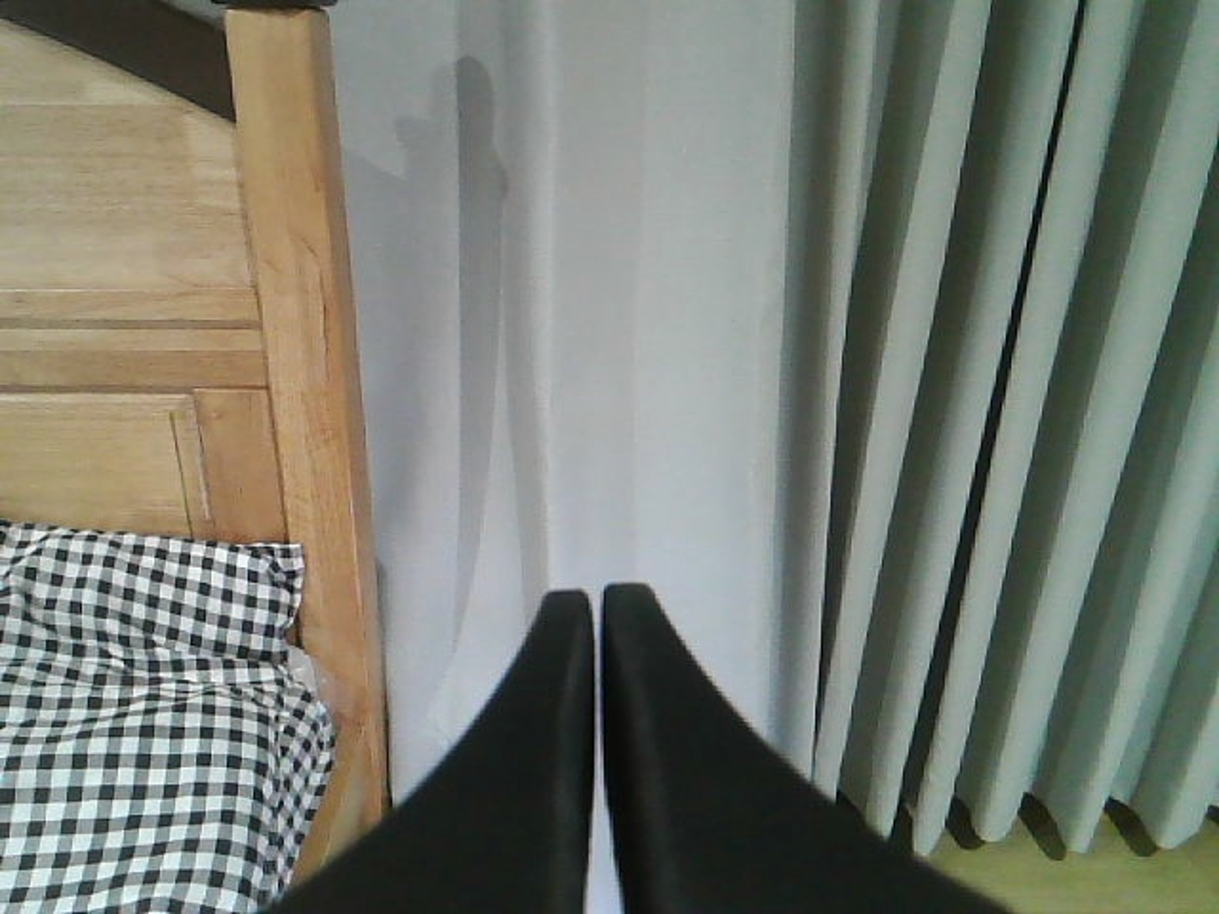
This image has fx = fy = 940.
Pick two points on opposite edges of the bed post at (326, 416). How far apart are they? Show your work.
Real size ≈ 7.4 cm
Edges: (275, 422), (362, 413)
Size in the image = √((362 − 275)² + (422 − 413)²) = 87 px
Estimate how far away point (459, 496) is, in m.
0.948
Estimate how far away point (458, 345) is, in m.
0.920
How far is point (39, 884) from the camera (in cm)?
59.5
